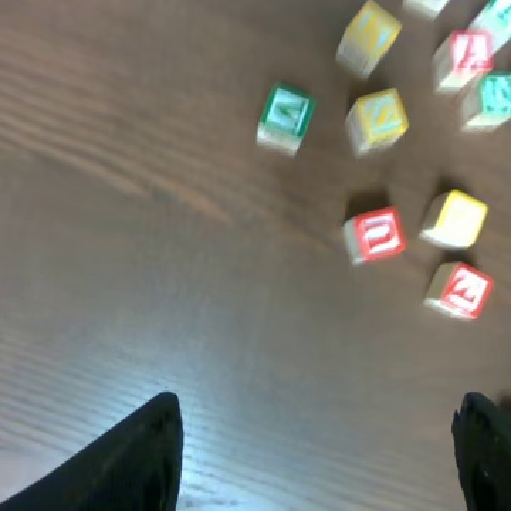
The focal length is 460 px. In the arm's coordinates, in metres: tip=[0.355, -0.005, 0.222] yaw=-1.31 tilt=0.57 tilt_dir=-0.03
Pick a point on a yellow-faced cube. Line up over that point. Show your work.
Yellow-faced cube: pixel (456, 217)
Where the gripper would land: (252, 333)
Error right in the image ≈ 0.135 m
Error up in the image ≈ 0.081 m
Image right, in the arm's axes = (cos(yaw), sin(yaw)) = (cos(-1.31), sin(-1.31)) = (0.258, -0.966)
Image up, in the arm's axes = (-sin(yaw), cos(yaw)) = (0.966, 0.258)
Move = error right · image right + error up · image up = 0.135 · (0.258, -0.966) + 0.081 · (0.966, 0.258) = (0.113, -0.110) m
Goal = tip + move = (0.355, -0.005) + (0.113, -0.110) = (0.468, -0.115) m
Distance to move = √(0.113² + (-0.110)²) = 0.158 m
Lined up before the move (within 0.02 m)? 0.158 ≥ 0.02, so no
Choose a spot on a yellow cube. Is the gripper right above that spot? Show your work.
Yellow cube: pixel (374, 29)
Where the gripper would land: (252, 333)
Error right in the image ≈ 0.077 m
Error up in the image ≈ 0.210 m
Image right, in the arm's axes = (cos(yaw), sin(yaw)) = (cos(-1.31), sin(-1.31)) = (0.258, -0.966)
Image up, in the arm's axes = (-sin(yaw), cos(yaw)) = (0.966, 0.258)
Move = error right · image right + error up · image up = 0.077 · (0.258, -0.966) + 0.210 · (0.966, 0.258) = (0.223, -0.020) m
Goal = tip + move = (0.355, -0.005) + (0.223, -0.020) = (0.578, -0.025) m
Distance to move = √(0.223² + (-0.020)²) = 0.224 m
Lined up (within 0.02 m)? 0.224 ≥ 0.02, so no
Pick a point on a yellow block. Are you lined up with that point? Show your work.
Yellow block: pixel (379, 107)
Where the gripper would land: (252, 333)
Error right in the image ≈ 0.081 m
Error up in the image ≈ 0.155 m
Image right, in the arm's axes = (cos(yaw), sin(yaw)) = (cos(-1.31), sin(-1.31)) = (0.258, -0.966)
Image up, in the arm's axes = (-sin(yaw), cos(yaw)) = (0.966, 0.258)
Move = error right · image right + error up · image up = 0.081 · (0.258, -0.966) + 0.155 · (0.966, 0.258) = (0.171, -0.038) m
Goal = tip + move = (0.355, -0.005) + (0.171, -0.038) = (0.526, -0.043) m
Distance to move = √(0.171² + (-0.038)²) = 0.175 m
Lined up (within 0.02 m)? 0.175 ≥ 0.02, so no
